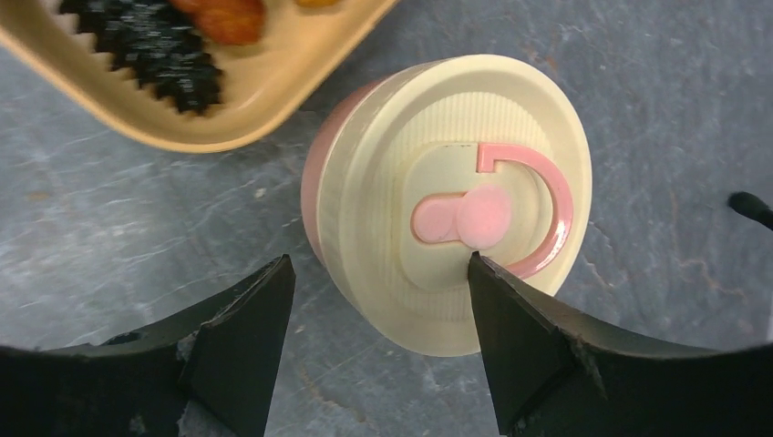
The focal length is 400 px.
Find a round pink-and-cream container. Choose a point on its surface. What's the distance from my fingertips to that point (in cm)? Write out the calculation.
Where the fingertips would meet: pixel (380, 264), depth ≈ 15.0 cm
Round pink-and-cream container: pixel (447, 172), depth ≈ 13.7 cm
Ahead = object depth - fingertip depth = 13.7 - 15.0 = -1.3 cm
Right of the fingertips ≈ 2.3 cm
Down from the fingertips ≈ -3.3 cm
Distance = √(ahead² + right² + down²) = √((-1.3)² + 2.3² + (-3.3)²) = 4.2 cm
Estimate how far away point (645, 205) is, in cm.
30.1
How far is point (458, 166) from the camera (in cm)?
13.8
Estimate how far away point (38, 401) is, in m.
0.044
